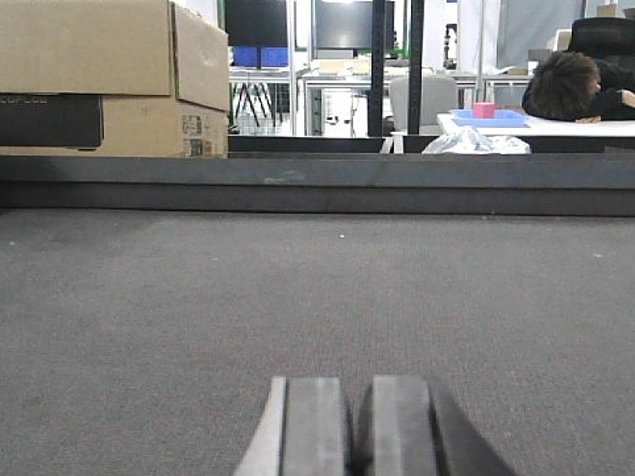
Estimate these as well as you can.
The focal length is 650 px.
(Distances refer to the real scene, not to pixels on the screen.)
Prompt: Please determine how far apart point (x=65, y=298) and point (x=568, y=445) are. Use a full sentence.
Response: In the real scene, point (x=65, y=298) and point (x=568, y=445) are separated by 470 mm, point to point.

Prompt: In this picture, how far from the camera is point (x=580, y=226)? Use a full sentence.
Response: Point (x=580, y=226) appears at a camera distance of 822 mm.

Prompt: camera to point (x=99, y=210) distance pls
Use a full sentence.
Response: The estimated depth of point (x=99, y=210) from the camera is 954 mm.

